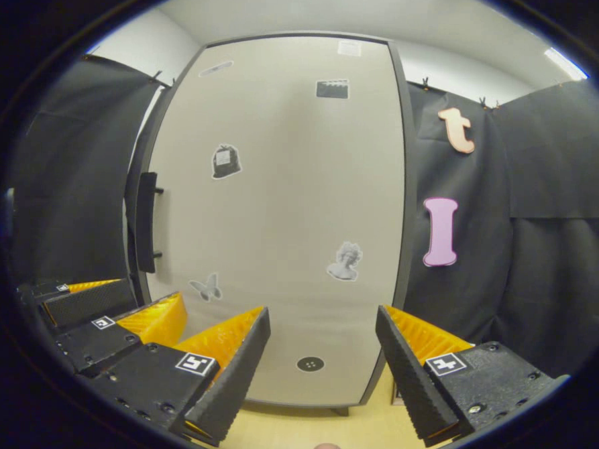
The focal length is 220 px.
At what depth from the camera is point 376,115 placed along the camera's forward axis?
0.812ft

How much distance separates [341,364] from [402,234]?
0.856ft

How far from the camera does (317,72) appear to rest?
9.79 inches

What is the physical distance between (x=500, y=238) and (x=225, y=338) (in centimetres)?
111.3

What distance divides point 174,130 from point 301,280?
0.324 metres

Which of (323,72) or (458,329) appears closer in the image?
(323,72)

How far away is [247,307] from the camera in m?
0.279

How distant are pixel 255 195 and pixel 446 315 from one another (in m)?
0.988

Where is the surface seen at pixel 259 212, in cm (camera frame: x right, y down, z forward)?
(-5.0, -1.7, 26.8)

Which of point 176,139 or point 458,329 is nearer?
point 176,139

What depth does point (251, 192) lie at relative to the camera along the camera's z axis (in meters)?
0.266

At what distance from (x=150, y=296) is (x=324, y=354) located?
12.27 inches

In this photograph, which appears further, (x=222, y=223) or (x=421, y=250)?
(x=421, y=250)

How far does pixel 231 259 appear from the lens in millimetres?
275

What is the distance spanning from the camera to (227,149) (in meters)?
0.264

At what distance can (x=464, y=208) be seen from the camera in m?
0.699

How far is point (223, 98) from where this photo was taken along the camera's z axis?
0.854 feet

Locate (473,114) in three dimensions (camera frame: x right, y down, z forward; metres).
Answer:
(0.811, -0.619, 0.638)

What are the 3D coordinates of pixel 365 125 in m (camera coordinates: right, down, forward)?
(0.085, -0.151, 0.250)

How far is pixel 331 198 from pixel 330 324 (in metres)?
0.200

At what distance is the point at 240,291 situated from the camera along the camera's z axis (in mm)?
278
